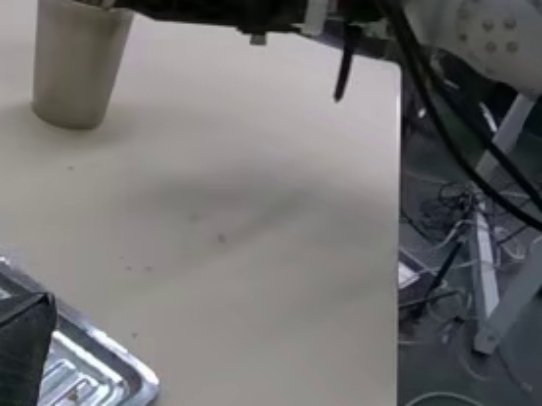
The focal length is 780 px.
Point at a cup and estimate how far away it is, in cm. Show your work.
Pixel: (79, 44)
Endpoints: (36, 47), (123, 51)
Apparent size = √((123 - 36)² + (51 - 47)²) = 87 px
Real size ≈ 5.0 cm
Depth = focal length · real size / apparent size = 780 · 5.0 / 87 = 44.8 cm
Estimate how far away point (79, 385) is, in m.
0.312
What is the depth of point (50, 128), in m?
0.468
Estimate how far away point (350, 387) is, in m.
0.364
